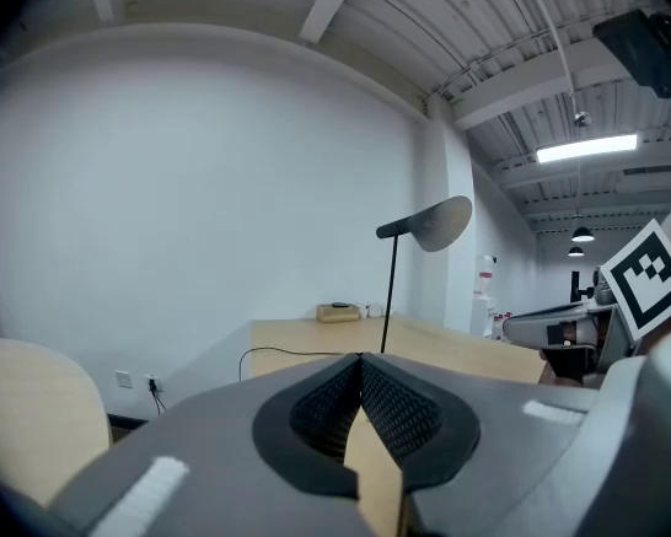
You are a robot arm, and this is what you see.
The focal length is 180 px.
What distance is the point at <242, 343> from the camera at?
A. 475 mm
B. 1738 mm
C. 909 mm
C
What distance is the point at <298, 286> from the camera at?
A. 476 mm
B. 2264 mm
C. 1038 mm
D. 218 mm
C
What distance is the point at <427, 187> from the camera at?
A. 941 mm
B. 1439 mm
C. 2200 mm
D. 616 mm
B
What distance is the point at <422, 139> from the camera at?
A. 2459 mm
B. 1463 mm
B
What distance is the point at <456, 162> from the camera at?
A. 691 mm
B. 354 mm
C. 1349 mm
C
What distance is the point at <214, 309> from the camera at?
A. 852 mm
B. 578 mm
A
